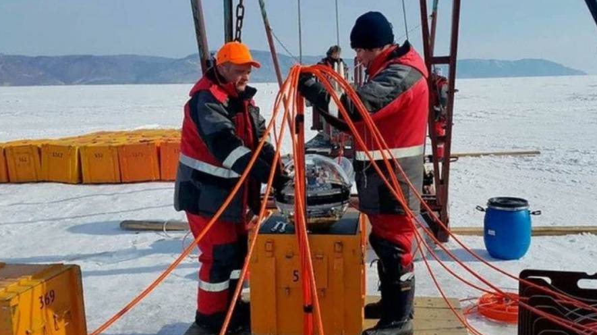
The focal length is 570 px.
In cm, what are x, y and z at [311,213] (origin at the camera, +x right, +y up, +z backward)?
(7, -27, -330)

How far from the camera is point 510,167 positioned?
1040cm

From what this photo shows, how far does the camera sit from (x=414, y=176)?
3.36 m

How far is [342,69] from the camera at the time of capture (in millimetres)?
9996

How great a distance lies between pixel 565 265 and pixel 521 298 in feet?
7.27

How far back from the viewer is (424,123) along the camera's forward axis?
3.32 m

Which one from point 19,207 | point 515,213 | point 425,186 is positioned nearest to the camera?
point 515,213

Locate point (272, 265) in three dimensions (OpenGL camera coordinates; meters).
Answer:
(-0.15, -0.56, -3.22)

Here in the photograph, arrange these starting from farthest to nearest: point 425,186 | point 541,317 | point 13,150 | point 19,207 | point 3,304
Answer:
point 13,150, point 19,207, point 425,186, point 541,317, point 3,304

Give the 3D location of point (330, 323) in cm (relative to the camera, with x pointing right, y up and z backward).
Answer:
(19, -90, -328)

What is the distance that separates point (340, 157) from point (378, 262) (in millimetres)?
1696

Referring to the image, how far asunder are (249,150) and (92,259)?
11.0 feet

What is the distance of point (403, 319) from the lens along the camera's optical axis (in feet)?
11.0

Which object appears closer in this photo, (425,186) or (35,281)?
(35,281)

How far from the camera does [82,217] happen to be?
773 centimetres

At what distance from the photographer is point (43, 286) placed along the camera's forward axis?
2912 millimetres

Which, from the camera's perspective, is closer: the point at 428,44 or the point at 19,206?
the point at 428,44

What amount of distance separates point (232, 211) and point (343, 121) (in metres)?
0.94

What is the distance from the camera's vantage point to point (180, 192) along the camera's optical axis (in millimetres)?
3603

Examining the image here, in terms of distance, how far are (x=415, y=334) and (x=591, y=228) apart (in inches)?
140

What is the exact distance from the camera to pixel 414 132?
3253 millimetres

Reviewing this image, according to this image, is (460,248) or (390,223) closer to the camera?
(390,223)

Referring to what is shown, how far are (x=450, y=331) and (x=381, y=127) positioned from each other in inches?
55.5
